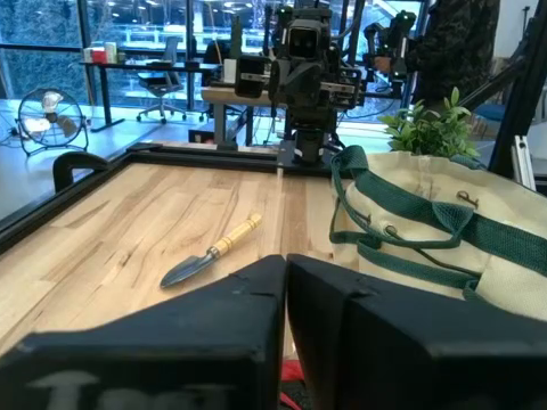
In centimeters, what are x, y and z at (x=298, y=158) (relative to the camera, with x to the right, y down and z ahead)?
(4.8, -9.4, 76.2)

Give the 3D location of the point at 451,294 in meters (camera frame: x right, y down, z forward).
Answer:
(0.115, 0.058, 0.244)

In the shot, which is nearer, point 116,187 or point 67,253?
point 67,253

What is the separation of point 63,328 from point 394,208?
304mm

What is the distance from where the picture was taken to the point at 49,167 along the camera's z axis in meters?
3.306

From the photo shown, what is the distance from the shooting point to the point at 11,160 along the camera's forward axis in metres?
3.417

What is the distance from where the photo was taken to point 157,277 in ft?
1.319

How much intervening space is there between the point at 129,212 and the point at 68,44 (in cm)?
510.0

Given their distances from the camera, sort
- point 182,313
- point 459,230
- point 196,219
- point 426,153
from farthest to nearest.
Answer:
point 426,153
point 196,219
point 459,230
point 182,313

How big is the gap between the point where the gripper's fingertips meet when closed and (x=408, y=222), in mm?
194

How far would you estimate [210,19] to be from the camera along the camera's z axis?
176.45 inches

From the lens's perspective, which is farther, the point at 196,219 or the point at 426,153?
the point at 426,153

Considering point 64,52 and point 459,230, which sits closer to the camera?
point 459,230

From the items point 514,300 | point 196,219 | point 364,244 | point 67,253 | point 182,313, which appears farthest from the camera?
point 196,219

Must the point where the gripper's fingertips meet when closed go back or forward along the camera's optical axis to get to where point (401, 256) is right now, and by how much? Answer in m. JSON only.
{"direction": "forward", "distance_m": 0.165}

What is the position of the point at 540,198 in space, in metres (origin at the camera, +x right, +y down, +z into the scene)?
(0.192, -0.004, 0.276)

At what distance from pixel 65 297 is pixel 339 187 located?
290 millimetres

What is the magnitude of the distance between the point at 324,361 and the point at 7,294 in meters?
0.403

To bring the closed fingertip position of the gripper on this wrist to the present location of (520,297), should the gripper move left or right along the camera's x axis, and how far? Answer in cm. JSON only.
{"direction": "right", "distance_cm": 13.8}

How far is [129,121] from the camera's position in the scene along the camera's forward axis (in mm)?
4795

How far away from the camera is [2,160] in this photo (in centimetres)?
339.9

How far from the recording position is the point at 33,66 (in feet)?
15.175

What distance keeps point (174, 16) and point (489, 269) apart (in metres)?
5.040

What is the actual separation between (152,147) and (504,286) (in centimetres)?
73.3

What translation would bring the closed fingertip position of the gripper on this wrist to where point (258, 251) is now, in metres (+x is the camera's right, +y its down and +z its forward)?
(-0.024, 0.039, 0.362)

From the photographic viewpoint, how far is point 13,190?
2.758 m

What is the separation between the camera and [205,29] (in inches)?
177.77
